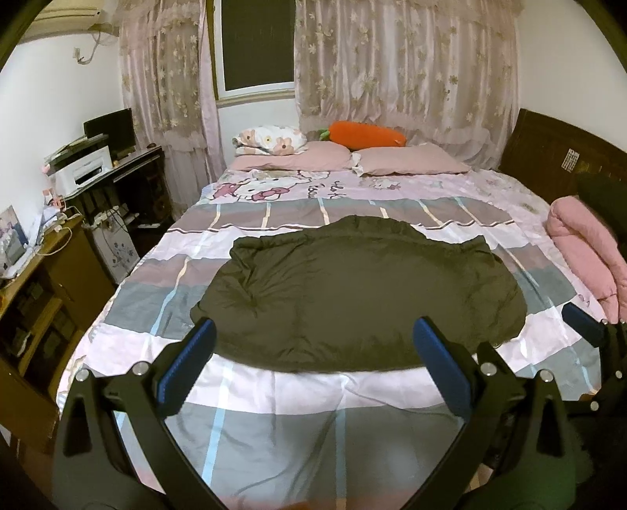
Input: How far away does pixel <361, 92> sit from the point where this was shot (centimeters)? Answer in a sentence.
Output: The camera sees pixel <361, 92> at a depth of 121.6 centimeters.
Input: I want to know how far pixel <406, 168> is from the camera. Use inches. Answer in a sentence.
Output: Pixel <406, 168> is at a depth of 43.6 inches.
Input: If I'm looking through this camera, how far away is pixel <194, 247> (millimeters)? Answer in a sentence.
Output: Pixel <194, 247> lies at roughly 637 millimeters from the camera.
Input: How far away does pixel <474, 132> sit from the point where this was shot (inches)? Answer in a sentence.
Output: Pixel <474, 132> appears at a camera distance of 48.9 inches.
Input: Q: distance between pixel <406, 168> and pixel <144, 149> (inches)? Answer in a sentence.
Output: From pixel <406, 168> to pixel <144, 149> it is 71.0 inches.
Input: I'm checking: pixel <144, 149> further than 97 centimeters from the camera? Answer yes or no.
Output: yes
